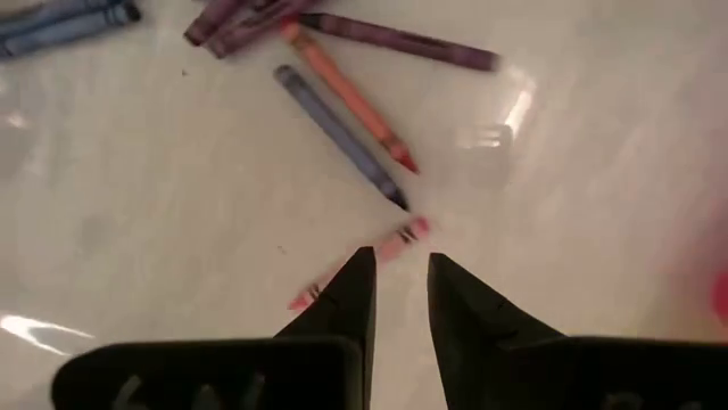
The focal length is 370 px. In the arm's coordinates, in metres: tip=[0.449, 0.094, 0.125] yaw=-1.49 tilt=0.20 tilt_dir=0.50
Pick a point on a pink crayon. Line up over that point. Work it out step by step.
Pink crayon: at (393, 244)
Spot straight below the gripper: (398, 205)
Gap right in the picture ≈ -0.003 m
Gap up in the picture ≈ -0.024 m
Picture right, in the arm's axes = (cos(yaw), sin(yaw)) = (cos(-1.49), sin(-1.49)) = (0.081, -0.997)
Picture up, in the arm's axes = (-sin(yaw), cos(yaw)) = (0.997, 0.081)
Move = gap right × picture right + gap up × picture up = -0.003 × (0.081, -0.997) + (-0.024) × (0.997, 0.081) = (-0.024, 0.001) m
Goal = tip + move = (0.449, 0.094) + (-0.024, 0.001) = (0.425, 0.095) m
Distance to move = √((-0.024)² + 0.001²) = 0.024 m
Lined up already (within 0.02 m)? 0.024 ≥ 0.02, so no
